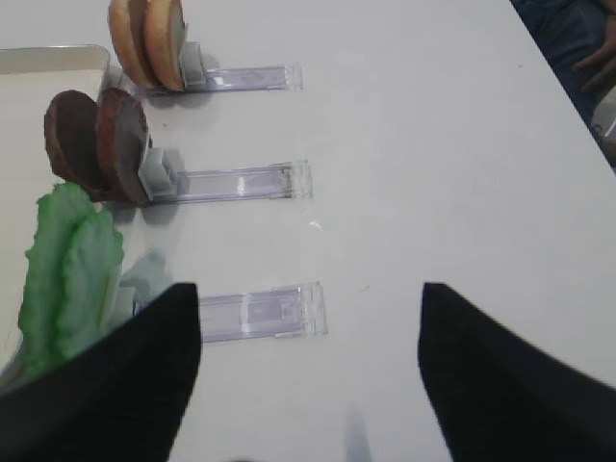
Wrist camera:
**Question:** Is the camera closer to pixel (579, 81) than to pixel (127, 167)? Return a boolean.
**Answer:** False

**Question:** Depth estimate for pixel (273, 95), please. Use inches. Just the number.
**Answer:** 18.0

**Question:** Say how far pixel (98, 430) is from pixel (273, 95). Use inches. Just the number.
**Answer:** 16.4

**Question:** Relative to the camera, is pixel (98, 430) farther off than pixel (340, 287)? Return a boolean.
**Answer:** False

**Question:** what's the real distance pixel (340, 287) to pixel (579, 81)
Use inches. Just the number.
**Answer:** 33.5

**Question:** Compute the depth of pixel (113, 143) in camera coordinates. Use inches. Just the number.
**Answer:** 11.9

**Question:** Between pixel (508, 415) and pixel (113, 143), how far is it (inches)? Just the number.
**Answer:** 11.4

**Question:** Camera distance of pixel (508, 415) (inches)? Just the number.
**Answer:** 2.9

